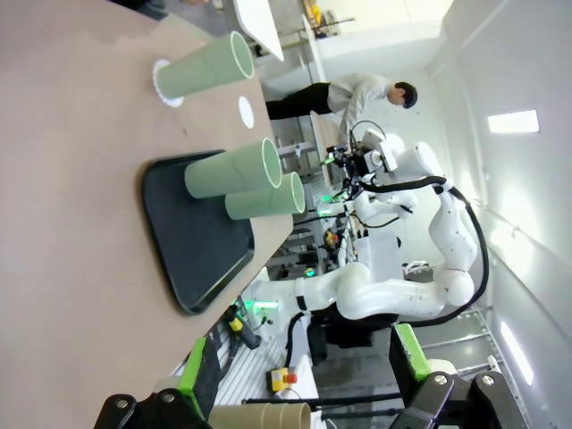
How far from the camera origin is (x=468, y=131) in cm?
372.1

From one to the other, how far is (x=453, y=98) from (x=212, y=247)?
4529 millimetres

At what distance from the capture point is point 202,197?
2.013 ft

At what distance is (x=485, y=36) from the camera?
261.5cm

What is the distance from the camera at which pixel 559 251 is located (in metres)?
2.10

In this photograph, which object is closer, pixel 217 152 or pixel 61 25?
pixel 61 25

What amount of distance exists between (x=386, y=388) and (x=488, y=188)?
2.74m

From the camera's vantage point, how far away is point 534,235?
251.4 centimetres

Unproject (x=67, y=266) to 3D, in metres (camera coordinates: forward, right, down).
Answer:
(0.306, -0.245, 0.053)

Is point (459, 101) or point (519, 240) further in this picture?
point (459, 101)

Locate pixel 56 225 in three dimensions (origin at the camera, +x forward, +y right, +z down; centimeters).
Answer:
(30.0, -25.4, 0.7)

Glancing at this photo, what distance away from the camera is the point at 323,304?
1.01 m

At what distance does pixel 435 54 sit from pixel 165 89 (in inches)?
177.29

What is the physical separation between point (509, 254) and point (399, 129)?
2660 mm

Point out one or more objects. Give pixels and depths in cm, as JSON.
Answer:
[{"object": "black tray", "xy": [192, 259], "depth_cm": 54.7}, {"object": "white coaster", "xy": [172, 101], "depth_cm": 56.0}]

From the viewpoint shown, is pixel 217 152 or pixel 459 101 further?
pixel 459 101

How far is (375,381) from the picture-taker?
3.63 m

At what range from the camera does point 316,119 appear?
237.8 cm
